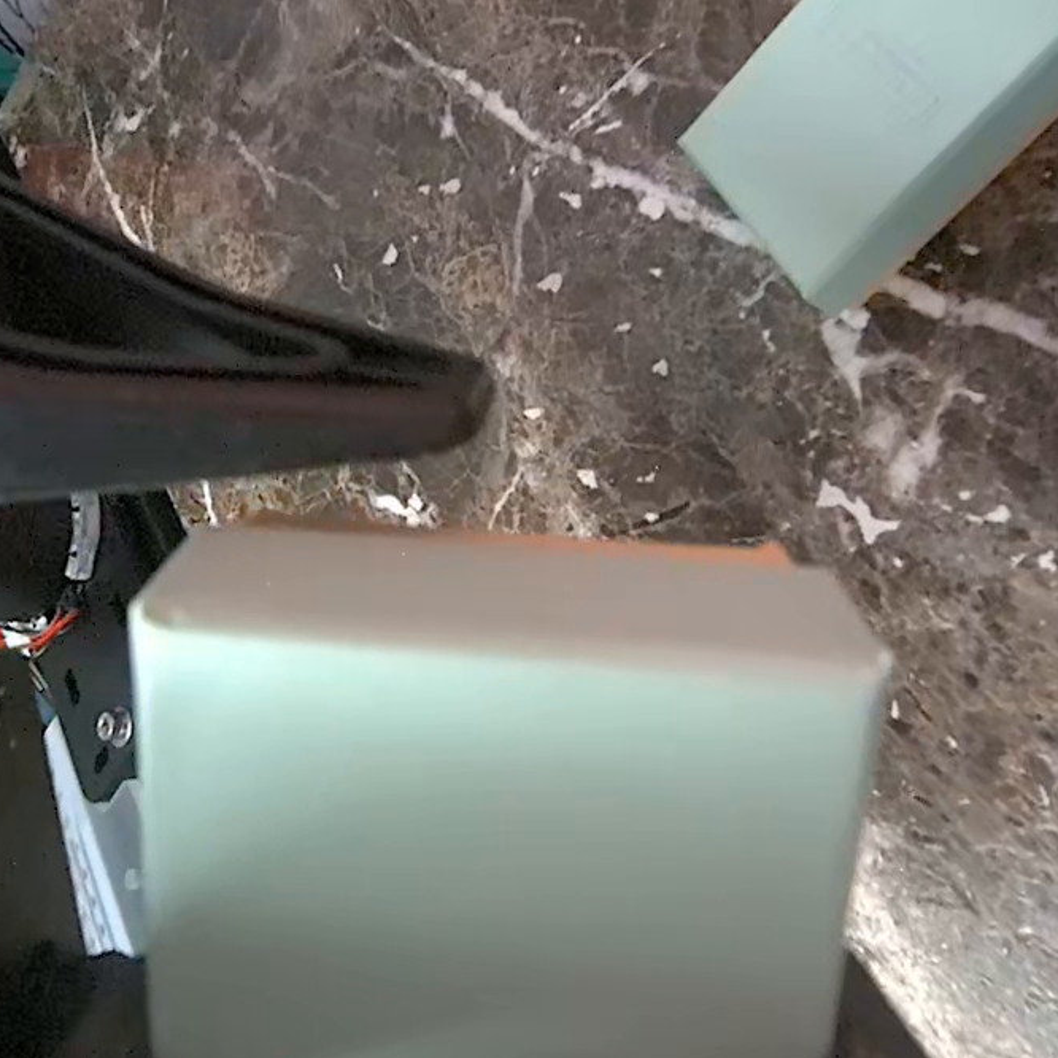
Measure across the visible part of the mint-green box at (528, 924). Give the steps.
True size ≈ 5.0 cm
Edge pixels: (143, 924), (844, 924)
Apparent size = 844 - 143 = 701 px
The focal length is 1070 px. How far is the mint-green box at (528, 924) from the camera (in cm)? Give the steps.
Distance = focal length * true size / apparent size = 1070 * 5.0 / 701 = 7.6 cm
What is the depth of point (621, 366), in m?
0.286
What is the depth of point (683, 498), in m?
0.268
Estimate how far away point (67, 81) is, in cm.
53.7
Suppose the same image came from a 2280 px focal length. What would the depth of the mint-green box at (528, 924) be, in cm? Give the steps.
Distance = focal length * true size / apparent size = 2280 * 5.0 / 701 = 16.3 cm
